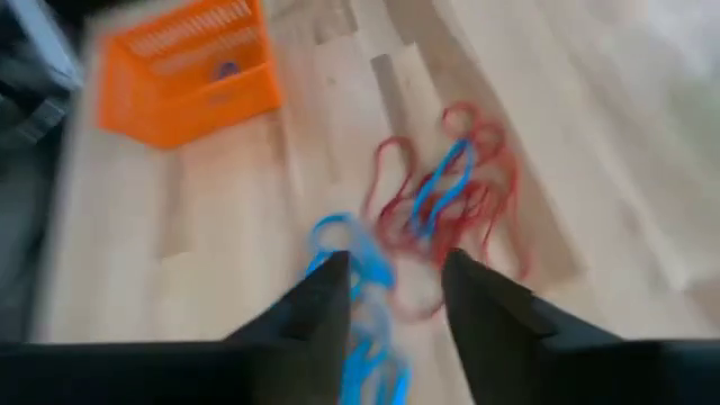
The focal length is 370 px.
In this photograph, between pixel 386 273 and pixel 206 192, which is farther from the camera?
pixel 206 192

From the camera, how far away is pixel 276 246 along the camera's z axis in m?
0.277

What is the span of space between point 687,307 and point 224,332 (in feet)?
0.956

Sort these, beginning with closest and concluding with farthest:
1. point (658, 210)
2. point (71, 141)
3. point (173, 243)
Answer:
point (658, 210)
point (173, 243)
point (71, 141)

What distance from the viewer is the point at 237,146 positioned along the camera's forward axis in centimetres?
32.4

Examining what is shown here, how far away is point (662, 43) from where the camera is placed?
0.904 ft

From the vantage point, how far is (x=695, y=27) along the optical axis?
0.275 metres

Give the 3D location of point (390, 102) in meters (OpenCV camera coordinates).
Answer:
(0.020, -0.084, 0.307)

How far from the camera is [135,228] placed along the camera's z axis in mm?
313

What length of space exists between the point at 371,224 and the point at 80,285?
0.251 m

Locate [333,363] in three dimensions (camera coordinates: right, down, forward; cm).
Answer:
(-0.7, 3.4, 7.8)

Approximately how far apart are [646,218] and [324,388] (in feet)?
0.808

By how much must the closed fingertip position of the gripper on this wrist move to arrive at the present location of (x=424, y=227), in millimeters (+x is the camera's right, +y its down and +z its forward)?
(30, -1, 148)

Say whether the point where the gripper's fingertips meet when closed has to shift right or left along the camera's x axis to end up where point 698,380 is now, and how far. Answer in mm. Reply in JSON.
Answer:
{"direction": "right", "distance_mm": 22}

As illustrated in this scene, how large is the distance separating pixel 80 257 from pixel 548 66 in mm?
423

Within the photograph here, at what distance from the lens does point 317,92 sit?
0.329 meters

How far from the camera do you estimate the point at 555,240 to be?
23.6 centimetres

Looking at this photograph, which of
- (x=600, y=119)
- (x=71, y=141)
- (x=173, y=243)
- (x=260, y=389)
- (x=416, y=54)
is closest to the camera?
(x=260, y=389)

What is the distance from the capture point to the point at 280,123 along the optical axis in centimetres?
32.4

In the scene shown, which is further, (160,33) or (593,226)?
(160,33)

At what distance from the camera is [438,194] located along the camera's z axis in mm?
266

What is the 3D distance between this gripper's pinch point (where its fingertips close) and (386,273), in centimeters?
14.2

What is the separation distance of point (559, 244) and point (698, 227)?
0.264 ft

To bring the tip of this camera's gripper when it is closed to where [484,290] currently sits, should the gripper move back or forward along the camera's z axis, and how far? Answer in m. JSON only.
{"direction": "back", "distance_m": 0.032}

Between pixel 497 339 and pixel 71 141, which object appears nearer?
pixel 497 339

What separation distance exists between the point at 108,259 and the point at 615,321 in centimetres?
37.7

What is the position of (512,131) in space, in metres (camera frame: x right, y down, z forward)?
(0.109, -0.054, 0.273)
